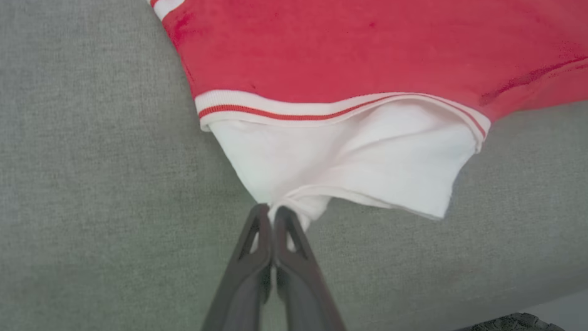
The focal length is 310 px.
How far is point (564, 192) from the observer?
0.731 ft

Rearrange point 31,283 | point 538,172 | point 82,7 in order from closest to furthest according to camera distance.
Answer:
point 31,283, point 82,7, point 538,172

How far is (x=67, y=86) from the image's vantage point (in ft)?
0.52

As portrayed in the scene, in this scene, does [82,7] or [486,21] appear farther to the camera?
[486,21]

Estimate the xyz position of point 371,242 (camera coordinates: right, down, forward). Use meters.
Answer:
(0.047, 0.047, 0.185)

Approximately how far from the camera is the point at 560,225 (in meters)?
0.22

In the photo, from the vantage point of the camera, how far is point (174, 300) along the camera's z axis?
15.2cm

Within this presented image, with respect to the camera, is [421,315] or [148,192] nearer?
[148,192]

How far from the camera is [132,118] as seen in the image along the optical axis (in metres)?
0.16

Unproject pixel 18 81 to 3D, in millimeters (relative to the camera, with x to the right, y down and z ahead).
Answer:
(-148, -45, 155)

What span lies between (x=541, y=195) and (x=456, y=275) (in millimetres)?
89

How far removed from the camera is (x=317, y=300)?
0.07m

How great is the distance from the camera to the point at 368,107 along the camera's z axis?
0.585ft

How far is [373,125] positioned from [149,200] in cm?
12.7

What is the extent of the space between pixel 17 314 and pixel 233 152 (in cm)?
13.4

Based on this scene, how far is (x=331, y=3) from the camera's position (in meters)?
0.20

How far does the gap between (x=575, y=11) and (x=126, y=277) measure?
1.254 ft

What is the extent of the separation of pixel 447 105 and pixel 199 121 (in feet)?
0.46

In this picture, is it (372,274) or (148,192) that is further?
(372,274)

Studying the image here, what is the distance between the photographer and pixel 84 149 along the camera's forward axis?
0.15 m

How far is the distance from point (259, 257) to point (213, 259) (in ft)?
0.31

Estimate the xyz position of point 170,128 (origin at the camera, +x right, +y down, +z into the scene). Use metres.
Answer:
(-0.068, -0.020, 0.167)

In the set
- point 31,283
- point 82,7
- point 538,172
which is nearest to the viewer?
point 31,283
